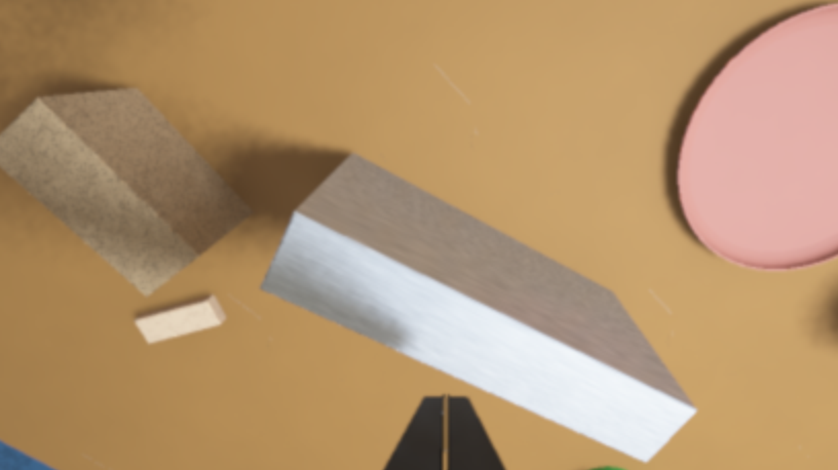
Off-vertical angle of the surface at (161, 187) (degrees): 0
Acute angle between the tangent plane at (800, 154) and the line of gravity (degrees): 90
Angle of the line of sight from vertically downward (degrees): 22
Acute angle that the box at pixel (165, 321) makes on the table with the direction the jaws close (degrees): 17
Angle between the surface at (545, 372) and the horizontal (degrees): 0
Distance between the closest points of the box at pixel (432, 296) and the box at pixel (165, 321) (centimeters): 10.3
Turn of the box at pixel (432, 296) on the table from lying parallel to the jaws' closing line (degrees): 28
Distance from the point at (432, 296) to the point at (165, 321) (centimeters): 21.6
